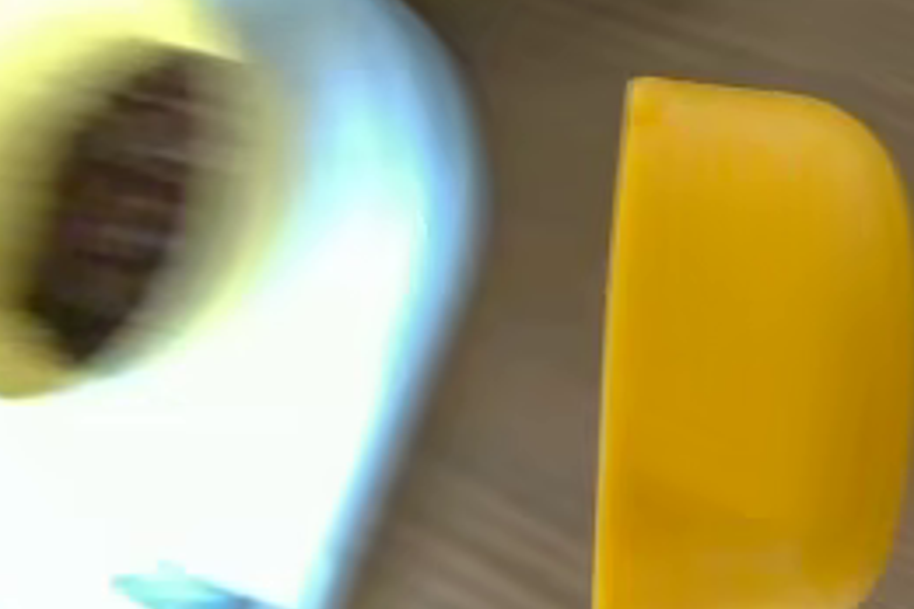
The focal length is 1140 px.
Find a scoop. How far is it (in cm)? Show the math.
Pixel: (761, 316)
Opposite edges: (605, 416), (909, 430)
Size in the image = √((909 − 605)² + (430 − 416)²) = 304 px
Actual size ≈ 2.9 cm
Distance from the camera = focal length × actual size / size in the image = 1140 × 2.9 / 304 = 10.9 cm
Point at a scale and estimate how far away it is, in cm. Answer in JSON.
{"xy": [131, 509], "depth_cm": 33.6}
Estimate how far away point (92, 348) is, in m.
0.313
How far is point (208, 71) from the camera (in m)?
0.314
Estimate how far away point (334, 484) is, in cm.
31.6
